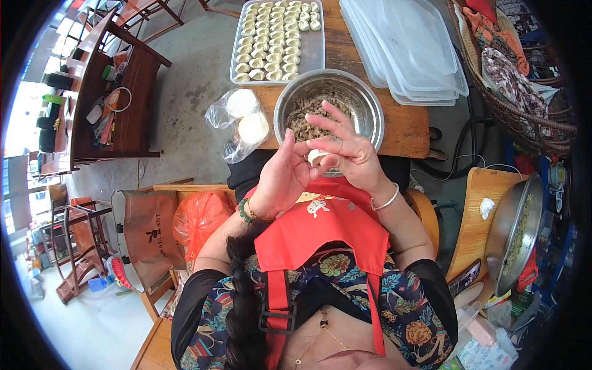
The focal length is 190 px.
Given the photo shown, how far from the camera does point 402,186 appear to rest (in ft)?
1.80

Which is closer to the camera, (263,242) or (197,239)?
(263,242)

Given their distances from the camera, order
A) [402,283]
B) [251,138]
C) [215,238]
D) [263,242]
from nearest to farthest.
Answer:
[402,283], [263,242], [215,238], [251,138]

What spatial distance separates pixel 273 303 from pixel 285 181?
0.566ft

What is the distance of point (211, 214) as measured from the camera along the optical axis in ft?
1.79

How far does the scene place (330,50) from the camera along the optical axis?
1.489 ft

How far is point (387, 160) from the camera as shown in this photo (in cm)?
50.1

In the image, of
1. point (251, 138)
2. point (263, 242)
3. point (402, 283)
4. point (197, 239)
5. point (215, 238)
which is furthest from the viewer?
point (197, 239)

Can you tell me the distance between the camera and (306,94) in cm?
44.5

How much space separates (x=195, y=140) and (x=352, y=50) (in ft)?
3.29

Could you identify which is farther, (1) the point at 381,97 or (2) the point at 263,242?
(1) the point at 381,97

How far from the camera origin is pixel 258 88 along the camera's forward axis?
1.555ft

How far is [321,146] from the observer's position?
25.5 cm

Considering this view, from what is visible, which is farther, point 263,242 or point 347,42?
point 347,42

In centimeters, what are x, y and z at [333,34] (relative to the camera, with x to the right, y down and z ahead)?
(12.2, -45.5, 44.4)

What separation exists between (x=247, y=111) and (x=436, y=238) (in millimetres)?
662

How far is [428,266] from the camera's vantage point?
243mm

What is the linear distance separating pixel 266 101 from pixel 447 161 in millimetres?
1250

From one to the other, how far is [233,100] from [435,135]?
1.22m

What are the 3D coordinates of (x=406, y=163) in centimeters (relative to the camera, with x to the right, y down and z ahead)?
(35.8, -6.0, 52.7)

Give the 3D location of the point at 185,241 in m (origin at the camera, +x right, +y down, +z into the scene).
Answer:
(-0.359, 0.197, 0.531)

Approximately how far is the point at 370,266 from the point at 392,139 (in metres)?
0.39

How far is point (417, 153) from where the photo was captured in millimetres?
476
